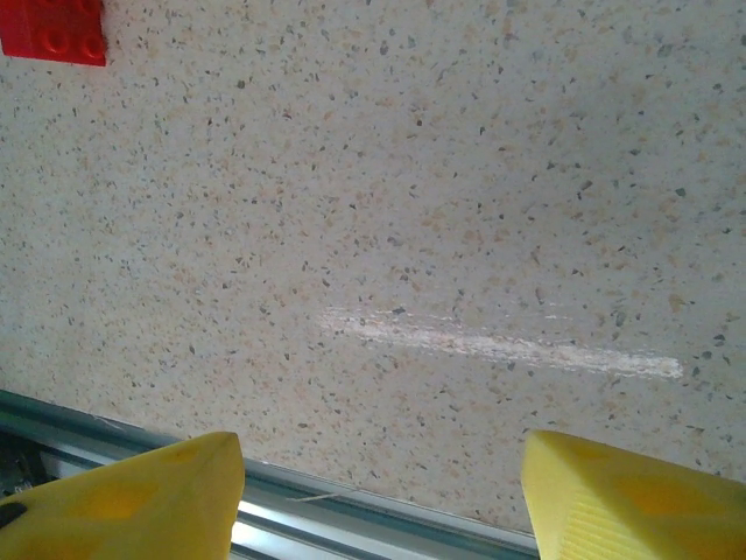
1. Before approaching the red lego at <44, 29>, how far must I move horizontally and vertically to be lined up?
13.4 centimeters to the left, then 8.4 centimeters up
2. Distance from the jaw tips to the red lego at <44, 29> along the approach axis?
approximately 13.9 centimeters
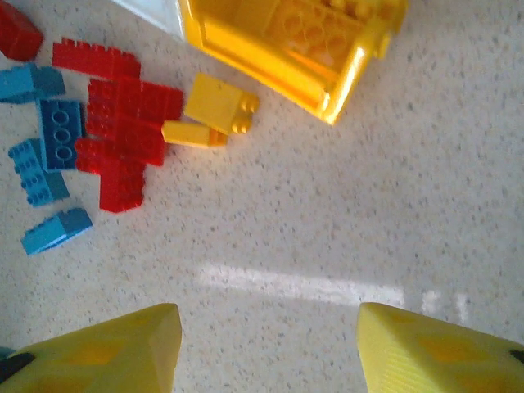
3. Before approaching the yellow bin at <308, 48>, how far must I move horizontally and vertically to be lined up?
2.7 centimeters to the right, then 6.9 centimeters up
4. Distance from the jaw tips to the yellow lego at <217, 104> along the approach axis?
approximately 16.4 centimeters
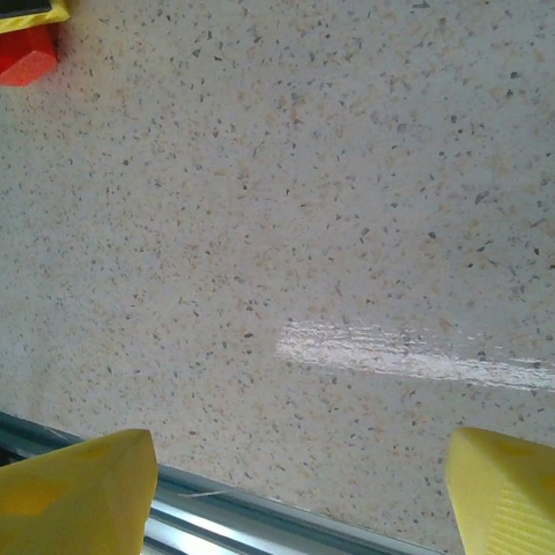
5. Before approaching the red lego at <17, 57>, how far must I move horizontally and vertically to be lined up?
14.1 centimeters to the left, then 7.4 centimeters up
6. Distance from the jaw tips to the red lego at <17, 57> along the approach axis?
approximately 18.4 centimeters
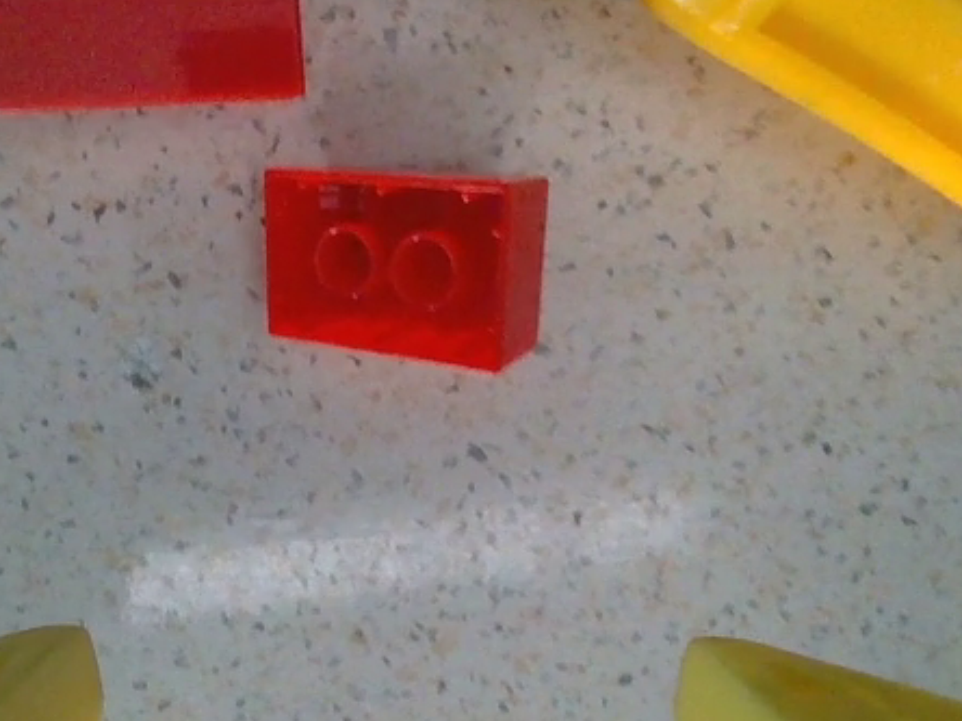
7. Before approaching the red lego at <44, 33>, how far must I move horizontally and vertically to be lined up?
5.0 centimeters to the left, then 6.1 centimeters up
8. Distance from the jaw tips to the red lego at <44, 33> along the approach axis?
approximately 6.2 centimeters
